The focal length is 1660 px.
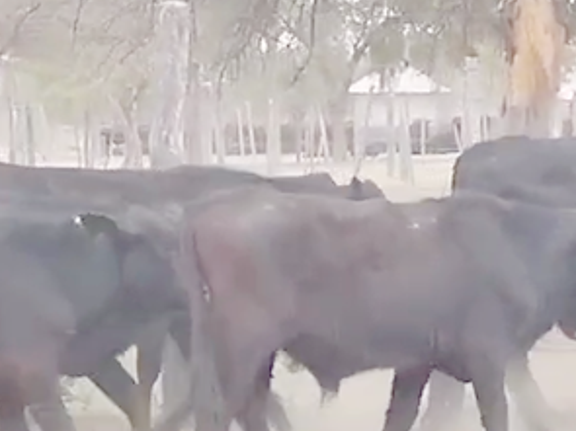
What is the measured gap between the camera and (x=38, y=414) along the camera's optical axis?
23.3ft

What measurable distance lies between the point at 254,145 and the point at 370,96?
1045cm

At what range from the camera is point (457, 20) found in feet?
52.8

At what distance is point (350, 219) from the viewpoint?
7.01m

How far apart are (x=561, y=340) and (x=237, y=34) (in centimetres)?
358

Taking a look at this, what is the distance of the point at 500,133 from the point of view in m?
14.4

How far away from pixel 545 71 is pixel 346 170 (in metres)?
18.9

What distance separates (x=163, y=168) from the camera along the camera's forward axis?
10.3 meters

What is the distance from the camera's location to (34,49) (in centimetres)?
1808

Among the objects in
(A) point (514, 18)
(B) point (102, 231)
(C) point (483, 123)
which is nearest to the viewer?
(B) point (102, 231)

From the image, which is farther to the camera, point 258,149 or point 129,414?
point 258,149

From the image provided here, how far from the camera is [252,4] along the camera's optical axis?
515 inches

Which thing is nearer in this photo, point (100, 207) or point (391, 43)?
point (100, 207)

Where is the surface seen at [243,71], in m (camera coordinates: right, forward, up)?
(-0.46, 17.07, 1.48)

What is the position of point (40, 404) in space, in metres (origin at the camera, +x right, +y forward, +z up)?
(-1.05, 7.07, -0.81)

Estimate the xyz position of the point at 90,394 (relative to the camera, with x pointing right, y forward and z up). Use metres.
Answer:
(-1.19, 10.06, -1.09)

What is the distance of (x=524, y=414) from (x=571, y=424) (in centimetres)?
41

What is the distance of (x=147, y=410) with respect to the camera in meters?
8.28

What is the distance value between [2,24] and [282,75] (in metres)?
8.83

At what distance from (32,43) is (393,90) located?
15.3 metres

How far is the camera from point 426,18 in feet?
51.9

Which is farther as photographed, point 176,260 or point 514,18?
point 514,18

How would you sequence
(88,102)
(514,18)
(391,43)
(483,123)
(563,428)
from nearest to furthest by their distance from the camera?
(563,428) < (514,18) < (391,43) < (88,102) < (483,123)
